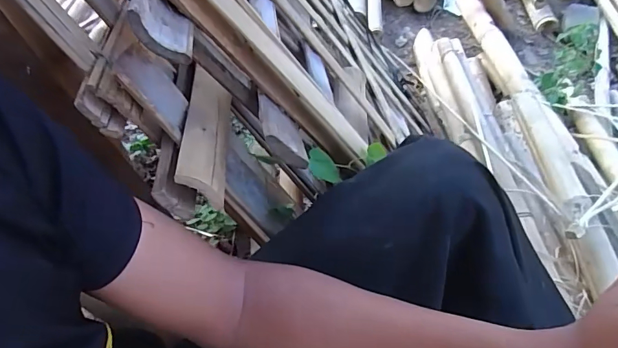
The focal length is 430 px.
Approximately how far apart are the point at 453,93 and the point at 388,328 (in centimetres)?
98.3

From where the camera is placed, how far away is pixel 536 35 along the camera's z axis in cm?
154.2

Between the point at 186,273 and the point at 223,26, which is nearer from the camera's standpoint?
the point at 186,273

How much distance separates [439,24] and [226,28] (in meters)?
1.55

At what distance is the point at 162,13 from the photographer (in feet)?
1.07

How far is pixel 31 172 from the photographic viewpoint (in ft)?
0.71

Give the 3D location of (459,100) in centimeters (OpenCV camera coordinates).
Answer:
(38.9, -19.0, 113.3)

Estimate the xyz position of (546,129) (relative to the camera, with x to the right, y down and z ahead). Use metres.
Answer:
(0.488, -0.090, 0.903)

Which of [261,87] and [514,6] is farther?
[514,6]

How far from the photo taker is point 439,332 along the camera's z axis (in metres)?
0.27

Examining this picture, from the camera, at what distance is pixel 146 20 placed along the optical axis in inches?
11.37

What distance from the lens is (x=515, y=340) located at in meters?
0.25

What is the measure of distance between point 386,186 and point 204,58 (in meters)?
0.20

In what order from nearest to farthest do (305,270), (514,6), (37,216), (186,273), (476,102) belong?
1. (37,216)
2. (186,273)
3. (305,270)
4. (476,102)
5. (514,6)

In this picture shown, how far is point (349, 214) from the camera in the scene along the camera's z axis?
360 mm

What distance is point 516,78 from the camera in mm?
1240

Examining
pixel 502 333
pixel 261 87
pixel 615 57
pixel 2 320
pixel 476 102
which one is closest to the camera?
pixel 2 320

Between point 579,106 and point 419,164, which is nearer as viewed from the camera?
point 419,164

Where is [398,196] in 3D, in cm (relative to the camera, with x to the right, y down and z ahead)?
(7.3, 1.8, 35.2)

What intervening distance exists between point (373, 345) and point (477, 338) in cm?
6.6

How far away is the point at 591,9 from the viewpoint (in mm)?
1585

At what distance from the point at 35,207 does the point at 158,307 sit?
0.382 ft

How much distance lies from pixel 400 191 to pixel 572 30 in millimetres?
1097
